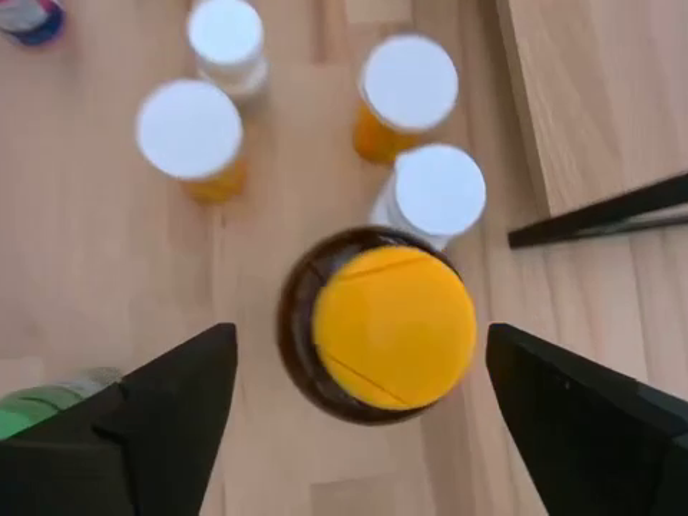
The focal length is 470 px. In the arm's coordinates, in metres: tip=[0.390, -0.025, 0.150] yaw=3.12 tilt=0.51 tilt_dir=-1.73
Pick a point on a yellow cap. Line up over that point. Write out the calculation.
Yellow cap: pixel (392, 327)
Going straight down, the gripper lands at: (354, 338)
Gap right in the image ~ 0.011 m
Gap up in the image ~ 0.002 m
Image right, in the arm's axes = (cos(yaw), sin(yaw)) = (cos(3.12), sin(3.12)) = (-1.000, 0.022)
Image up, in the arm's axes = (-sin(yaw), cos(yaw)) = (-0.022, -1.000)
Move = gap right * image right + gap up * image up = 0.011 * (-1.000, 0.022) + 0.002 * (-0.022, -1.000) = (-0.011, -0.002) m
New position = tip + move = (0.390, -0.025) + (-0.011, -0.002) = (0.379, -0.027) m
Distance to move = sqrt((-0.011)**2 + (-0.002)**2) = 0.011 m
Lined up already (within 0.02 m)? 0.011 < 0.02, so yes
